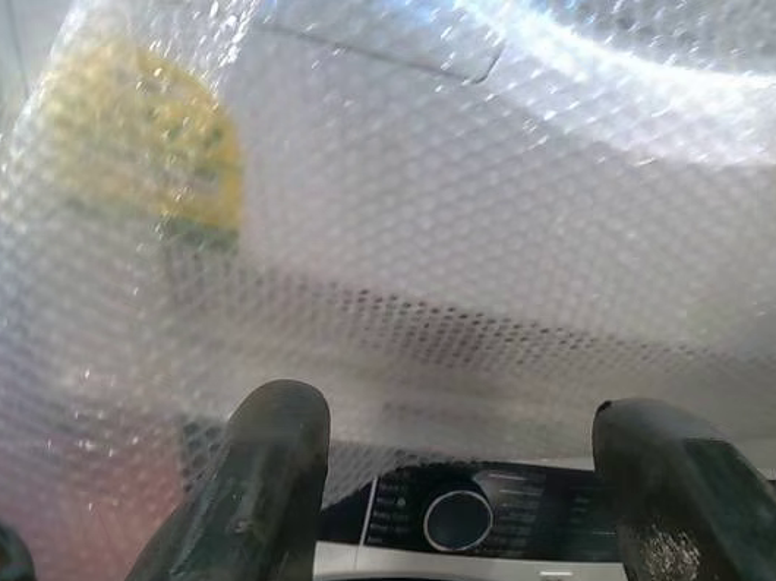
<question>Is the control dial too wide to go between the gripper's fingers at their full opening of 30 mm? Return JSON.</question>
<answer>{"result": true}</answer>
<question>Is the bubble wrap located at [485, 218] closer to the camera than the control dial? Answer closer if so, farther if not. Return JSON.</question>
<answer>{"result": "closer"}</answer>
<question>If someone slid the bubble wrap located at [485, 218] over to the control dial, would it travel up or down in the frame? Return JSON.</question>
<answer>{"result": "down"}</answer>
